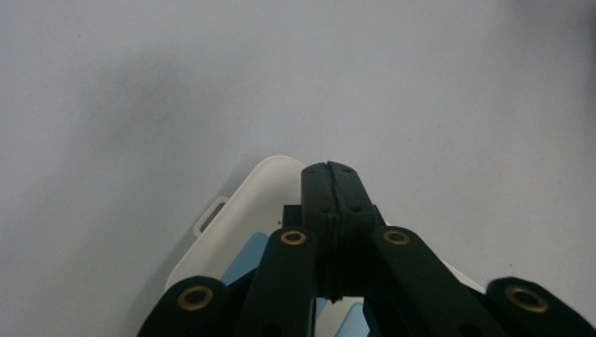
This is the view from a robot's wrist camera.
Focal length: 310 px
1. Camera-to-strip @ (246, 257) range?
9.1 centimetres
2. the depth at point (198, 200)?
14.3 centimetres
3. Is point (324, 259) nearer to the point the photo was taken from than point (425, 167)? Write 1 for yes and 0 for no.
1
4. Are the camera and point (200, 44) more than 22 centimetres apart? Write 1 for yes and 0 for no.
0
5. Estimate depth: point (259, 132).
15.9 centimetres
